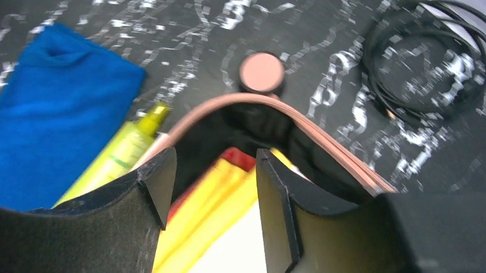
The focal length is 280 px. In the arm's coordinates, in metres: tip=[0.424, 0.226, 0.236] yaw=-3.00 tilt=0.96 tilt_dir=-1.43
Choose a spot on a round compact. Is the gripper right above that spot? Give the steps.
Round compact: at (261, 68)
Going straight down, the gripper lands at: (219, 149)
Gap right in the picture ≈ 0.047 m
Gap up in the picture ≈ 0.092 m
Picture right, in the arm's axes = (cos(yaw), sin(yaw)) = (cos(-3.00), sin(-3.00)) = (-0.990, -0.141)
Picture up, in the arm's axes = (-sin(yaw), cos(yaw)) = (0.141, -0.990)
Move = gap right × picture right + gap up × picture up = 0.047 × (-0.990, -0.141) + 0.092 × (0.141, -0.990) = (-0.034, -0.098) m
Target = tip + move = (0.424, 0.226) + (-0.034, -0.098) = (0.390, 0.128) m
Distance to move = √((-0.034)² + (-0.098)²) = 0.104 m
Lined up (within 0.02 m)? 0.104 ≥ 0.02, so no
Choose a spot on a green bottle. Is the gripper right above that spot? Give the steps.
Green bottle: at (132, 140)
Going straight down, the gripper lands at: (219, 149)
Gap right in the picture ≈ -0.105 m
Gap up in the picture ≈ 0.011 m
Picture right, in the arm's axes = (cos(yaw), sin(yaw)) = (cos(-3.00), sin(-3.00)) = (-0.990, -0.141)
Picture up, in the arm's axes = (-sin(yaw), cos(yaw)) = (0.141, -0.990)
Move = gap right × picture right + gap up × picture up = -0.105 × (-0.990, -0.141) + 0.011 × (0.141, -0.990) = (0.106, 0.004) m
Target = tip + move = (0.424, 0.226) + (0.106, 0.004) = (0.530, 0.230) m
Distance to move = √(0.106² + 0.004²) = 0.106 m
Lined up (within 0.02 m)? 0.106 ≥ 0.02, so no
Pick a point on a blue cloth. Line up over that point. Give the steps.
Blue cloth: at (50, 123)
Going straight down, the gripper lands at: (219, 149)
Gap right in the picture ≈ -0.215 m
Gap up in the picture ≈ 0.034 m
Picture right, in the arm's axes = (cos(yaw), sin(yaw)) = (cos(-3.00), sin(-3.00)) = (-0.990, -0.141)
Picture up, in the arm's axes = (-sin(yaw), cos(yaw)) = (0.141, -0.990)
Move = gap right × picture right + gap up × picture up = -0.215 × (-0.990, -0.141) + 0.034 × (0.141, -0.990) = (0.218, -0.003) m
Target = tip + move = (0.424, 0.226) + (0.218, -0.003) = (0.642, 0.223) m
Distance to move = √(0.218² + (-0.003)²) = 0.218 m
Lined up before moving (within 0.02 m)? 0.218 ≥ 0.02, so no
